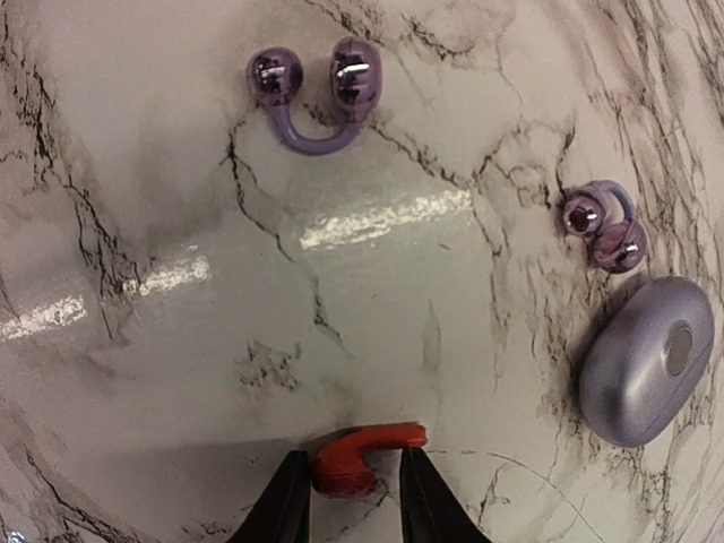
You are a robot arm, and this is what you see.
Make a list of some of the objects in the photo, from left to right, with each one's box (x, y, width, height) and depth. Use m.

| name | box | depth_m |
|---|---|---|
| purple clip-on earbud | [247, 37, 135, 118] | 0.074 |
| purple clip-on earbud | [563, 181, 84, 93] | 0.095 |

